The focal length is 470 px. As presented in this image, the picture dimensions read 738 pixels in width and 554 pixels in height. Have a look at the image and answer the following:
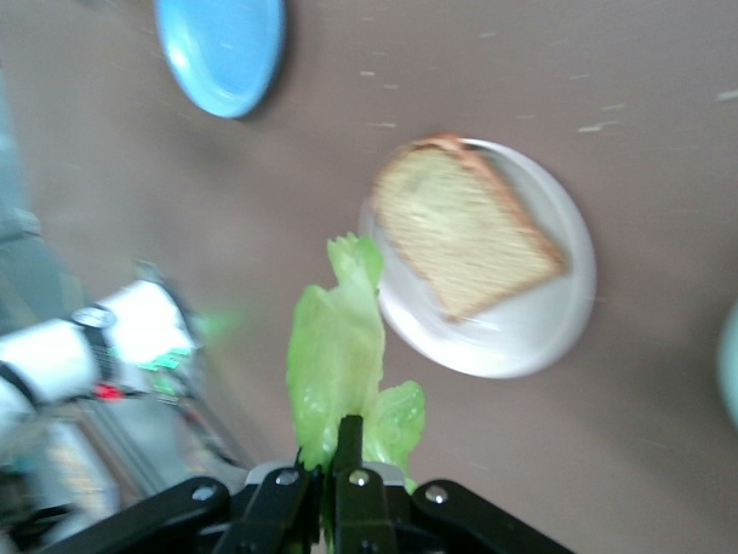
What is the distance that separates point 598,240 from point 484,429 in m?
0.22

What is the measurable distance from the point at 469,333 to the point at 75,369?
59.7 centimetres

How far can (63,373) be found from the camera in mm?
676

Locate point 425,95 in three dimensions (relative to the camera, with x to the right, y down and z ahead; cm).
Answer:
(4.6, -14.7, 37.7)

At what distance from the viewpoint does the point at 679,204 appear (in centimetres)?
29.0

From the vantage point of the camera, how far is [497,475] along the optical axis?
45.6 cm

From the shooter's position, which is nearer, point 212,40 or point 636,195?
point 636,195

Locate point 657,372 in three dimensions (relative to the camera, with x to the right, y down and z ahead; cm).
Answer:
(20.3, 6.7, 32.9)

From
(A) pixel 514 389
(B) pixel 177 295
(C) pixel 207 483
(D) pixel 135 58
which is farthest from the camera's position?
(B) pixel 177 295

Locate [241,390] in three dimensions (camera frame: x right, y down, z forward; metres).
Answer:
(-0.201, 0.180, 0.742)

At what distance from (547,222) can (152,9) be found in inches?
21.82

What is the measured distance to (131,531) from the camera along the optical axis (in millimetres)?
97

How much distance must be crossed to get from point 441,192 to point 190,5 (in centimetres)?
38.3

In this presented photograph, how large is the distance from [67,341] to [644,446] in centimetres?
73.6

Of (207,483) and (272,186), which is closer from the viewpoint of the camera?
(207,483)

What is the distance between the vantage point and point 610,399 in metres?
0.36

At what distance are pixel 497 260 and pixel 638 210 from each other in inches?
3.87

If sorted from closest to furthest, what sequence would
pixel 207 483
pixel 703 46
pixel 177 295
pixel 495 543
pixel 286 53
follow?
pixel 495 543 → pixel 207 483 → pixel 703 46 → pixel 286 53 → pixel 177 295

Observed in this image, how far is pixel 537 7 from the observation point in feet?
1.00

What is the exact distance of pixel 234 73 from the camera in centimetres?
50.4

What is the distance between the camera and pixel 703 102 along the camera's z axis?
0.875ft

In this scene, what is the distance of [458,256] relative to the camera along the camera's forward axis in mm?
373

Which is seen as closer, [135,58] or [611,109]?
[611,109]
